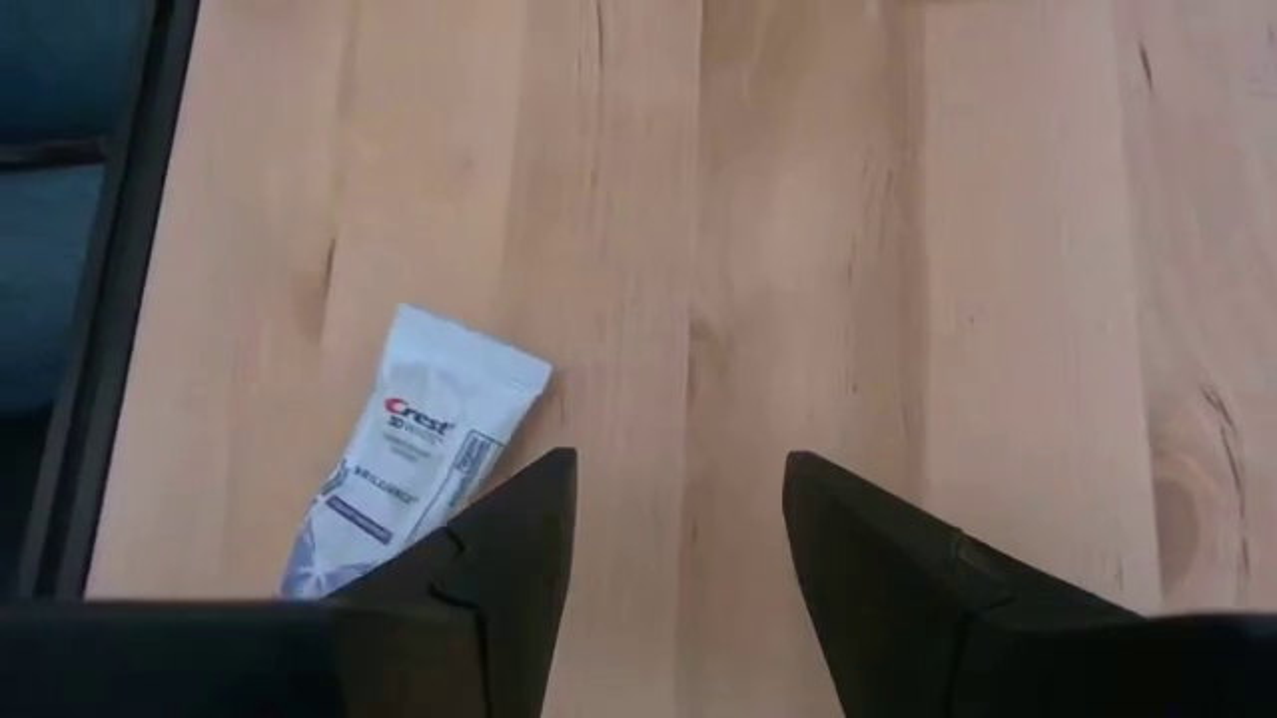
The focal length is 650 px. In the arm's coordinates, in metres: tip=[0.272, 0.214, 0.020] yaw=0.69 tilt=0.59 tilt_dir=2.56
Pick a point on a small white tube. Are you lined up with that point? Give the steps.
Small white tube: at (459, 389)
Where the gripper would land: (712, 479)
Offset right in the picture ≈ -0.054 m
Offset up in the picture ≈ 0.019 m
Picture right, in the arm's axes = (cos(yaw), sin(yaw)) = (cos(0.69), sin(0.69)) = (0.771, 0.637)
Picture up, in the arm's axes = (-sin(yaw), cos(yaw)) = (-0.637, 0.771)
Move = offset right × picture right + offset up × picture up = -0.054 × (0.771, 0.637) + 0.019 × (-0.637, 0.771) = (-0.054, -0.020) m
New position = tip + move = (0.272, 0.214) + (-0.054, -0.020) = (0.218, 0.194) m
Length of the move = √((-0.054)² + (-0.020)²) = 0.058 m
Lined up (within 0.02 m)? 0.058 ≥ 0.02, so no
